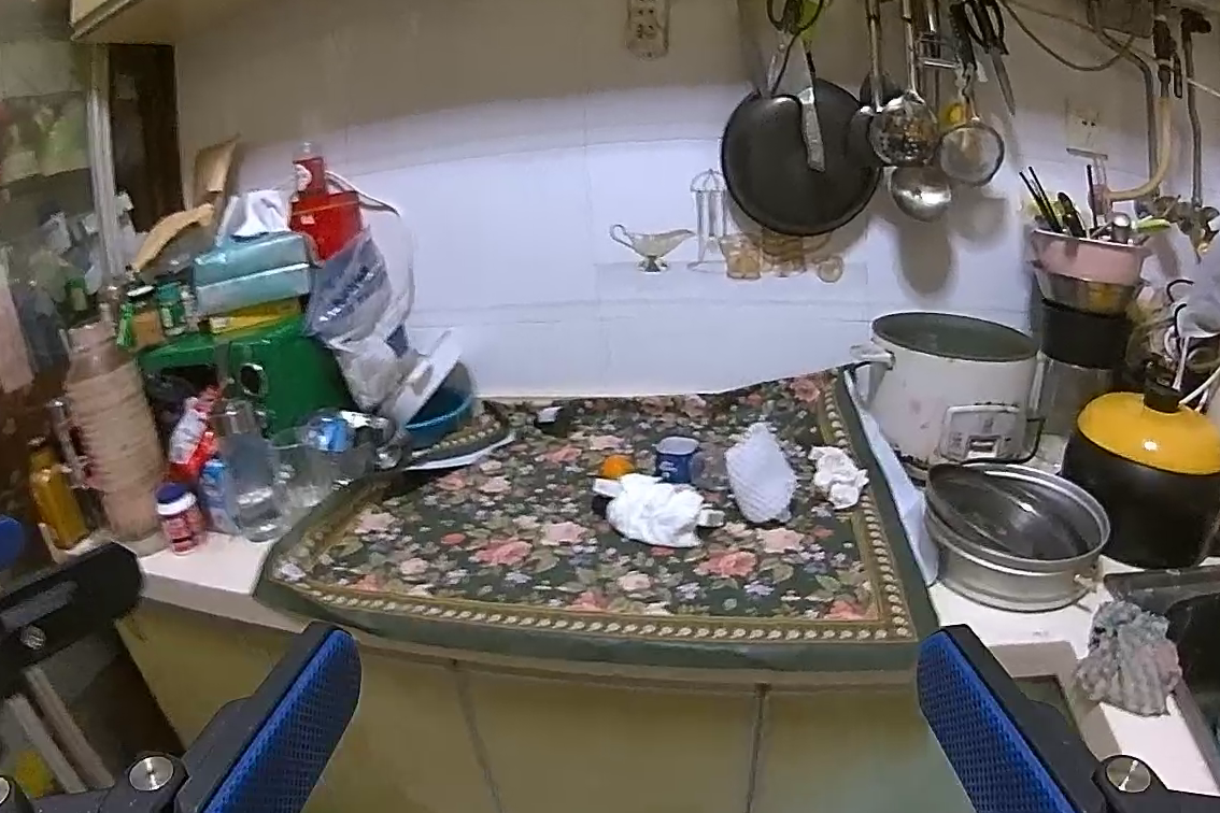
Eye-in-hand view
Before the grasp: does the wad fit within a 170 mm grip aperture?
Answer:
yep
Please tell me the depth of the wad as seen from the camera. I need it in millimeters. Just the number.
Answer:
738
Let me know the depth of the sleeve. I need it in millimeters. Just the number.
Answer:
746
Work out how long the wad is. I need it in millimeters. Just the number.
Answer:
119
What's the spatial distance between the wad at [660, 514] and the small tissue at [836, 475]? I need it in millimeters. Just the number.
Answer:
239
